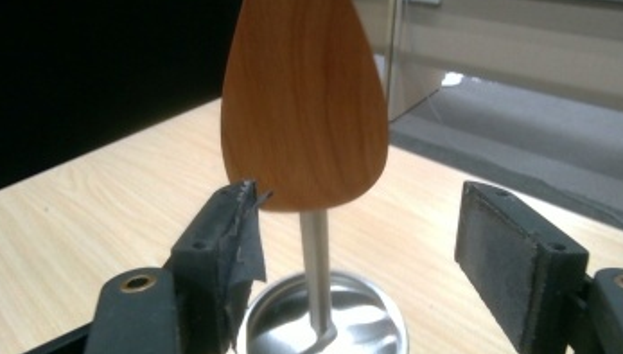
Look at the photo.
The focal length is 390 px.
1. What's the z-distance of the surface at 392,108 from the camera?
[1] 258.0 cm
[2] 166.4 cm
[2]
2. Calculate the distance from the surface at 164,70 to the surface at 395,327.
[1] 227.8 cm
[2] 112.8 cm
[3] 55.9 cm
[2]
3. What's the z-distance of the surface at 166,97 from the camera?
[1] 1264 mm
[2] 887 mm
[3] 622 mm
[1]
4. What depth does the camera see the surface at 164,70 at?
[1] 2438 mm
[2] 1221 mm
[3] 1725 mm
[2]
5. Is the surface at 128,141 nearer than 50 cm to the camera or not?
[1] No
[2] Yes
[1]
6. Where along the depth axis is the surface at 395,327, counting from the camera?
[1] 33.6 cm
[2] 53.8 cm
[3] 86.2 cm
[1]
